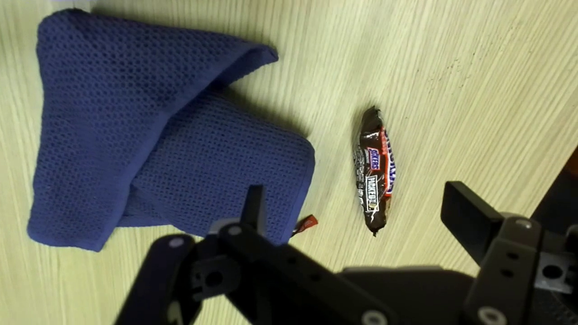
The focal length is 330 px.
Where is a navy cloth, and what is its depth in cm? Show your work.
Position in the image: (155, 154)
Edges: (41, 128), (307, 141)
Size in pixels = sqrt((307 - 41)^2 + (141 - 128)^2) = 266 px
Actual size ≈ 22.0 cm
Distance from the camera = focal length * actual size / size in pixels = 330 * 22.0 / 266 = 27.3 cm
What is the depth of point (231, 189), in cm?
27.9
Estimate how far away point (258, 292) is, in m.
0.10
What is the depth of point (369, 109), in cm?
28.3
